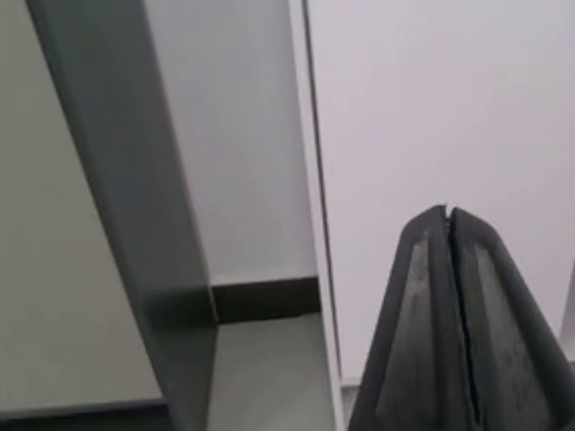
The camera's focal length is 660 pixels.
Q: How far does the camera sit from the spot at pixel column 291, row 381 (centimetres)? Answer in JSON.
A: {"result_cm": 90.5}
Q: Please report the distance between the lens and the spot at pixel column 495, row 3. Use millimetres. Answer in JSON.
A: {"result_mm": 475}
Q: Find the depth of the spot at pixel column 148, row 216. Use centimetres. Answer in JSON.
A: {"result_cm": 69.0}
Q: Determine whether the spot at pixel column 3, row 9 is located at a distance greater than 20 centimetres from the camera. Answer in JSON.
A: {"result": true}
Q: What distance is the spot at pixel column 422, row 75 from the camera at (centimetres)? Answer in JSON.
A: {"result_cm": 50.6}
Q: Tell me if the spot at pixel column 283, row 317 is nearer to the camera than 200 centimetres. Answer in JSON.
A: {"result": true}
